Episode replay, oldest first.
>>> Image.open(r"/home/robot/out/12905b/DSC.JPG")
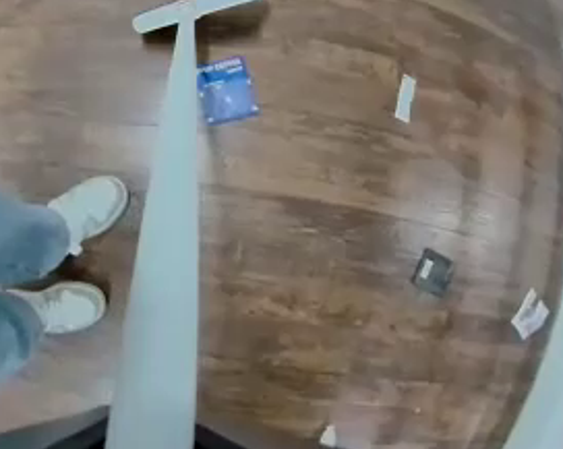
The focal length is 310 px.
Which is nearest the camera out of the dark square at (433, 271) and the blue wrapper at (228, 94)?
The blue wrapper.
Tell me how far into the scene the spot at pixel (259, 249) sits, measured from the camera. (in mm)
607 mm.
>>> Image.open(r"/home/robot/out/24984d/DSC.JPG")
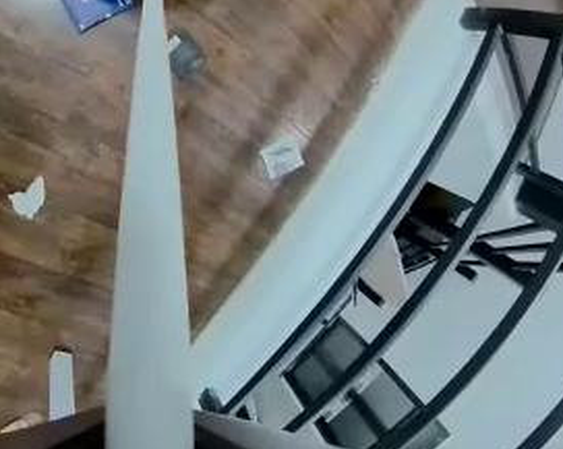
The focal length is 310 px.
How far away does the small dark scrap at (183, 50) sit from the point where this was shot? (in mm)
589 mm.
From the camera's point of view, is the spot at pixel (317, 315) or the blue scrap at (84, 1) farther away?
The spot at pixel (317, 315).
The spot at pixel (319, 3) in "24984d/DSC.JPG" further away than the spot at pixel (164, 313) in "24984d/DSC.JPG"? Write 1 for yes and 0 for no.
1
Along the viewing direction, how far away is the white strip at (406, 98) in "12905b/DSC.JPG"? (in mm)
675 mm.
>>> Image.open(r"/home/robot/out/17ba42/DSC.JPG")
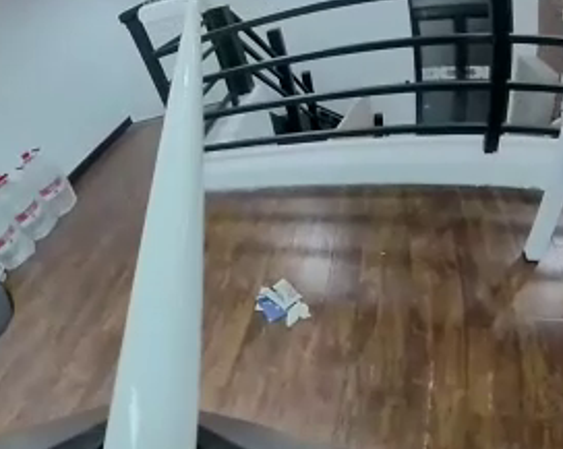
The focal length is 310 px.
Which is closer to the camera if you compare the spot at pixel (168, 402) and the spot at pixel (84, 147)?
The spot at pixel (168, 402).
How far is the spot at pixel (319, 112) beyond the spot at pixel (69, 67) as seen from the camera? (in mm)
3308 mm.
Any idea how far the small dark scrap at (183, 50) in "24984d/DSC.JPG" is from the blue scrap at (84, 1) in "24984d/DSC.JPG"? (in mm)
220 mm.
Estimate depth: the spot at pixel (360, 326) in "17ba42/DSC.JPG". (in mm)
995 mm.
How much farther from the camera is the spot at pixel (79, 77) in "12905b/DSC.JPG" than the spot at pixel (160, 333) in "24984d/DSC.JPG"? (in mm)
432 mm.
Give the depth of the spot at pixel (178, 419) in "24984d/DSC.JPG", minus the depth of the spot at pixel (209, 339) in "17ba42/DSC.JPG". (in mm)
-937 mm.
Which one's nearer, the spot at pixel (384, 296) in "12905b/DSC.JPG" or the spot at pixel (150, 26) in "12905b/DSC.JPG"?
The spot at pixel (150, 26) in "12905b/DSC.JPG".
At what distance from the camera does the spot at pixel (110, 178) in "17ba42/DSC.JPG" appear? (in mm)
2137 mm.
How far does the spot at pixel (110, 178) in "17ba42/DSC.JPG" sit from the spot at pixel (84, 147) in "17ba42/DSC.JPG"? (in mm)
553 mm.
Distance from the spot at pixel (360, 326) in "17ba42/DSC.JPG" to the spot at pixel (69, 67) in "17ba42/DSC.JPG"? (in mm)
2865 mm.
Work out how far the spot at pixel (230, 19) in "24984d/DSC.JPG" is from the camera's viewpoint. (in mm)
617 mm.
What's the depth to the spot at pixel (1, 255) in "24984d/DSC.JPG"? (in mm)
509 mm.
